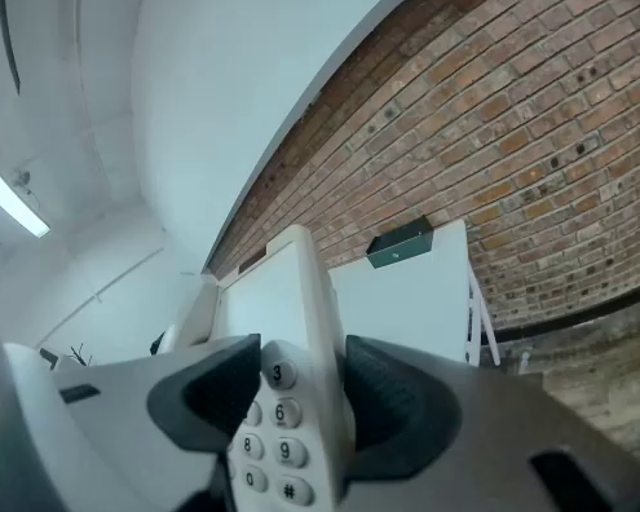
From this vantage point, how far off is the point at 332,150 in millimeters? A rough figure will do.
Around 752 mm.
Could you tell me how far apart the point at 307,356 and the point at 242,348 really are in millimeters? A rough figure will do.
I'd say 31 mm.
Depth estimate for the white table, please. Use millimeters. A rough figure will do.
Its depth is about 552 mm.
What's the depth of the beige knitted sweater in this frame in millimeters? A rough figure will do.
I don't see any beige knitted sweater in this image.
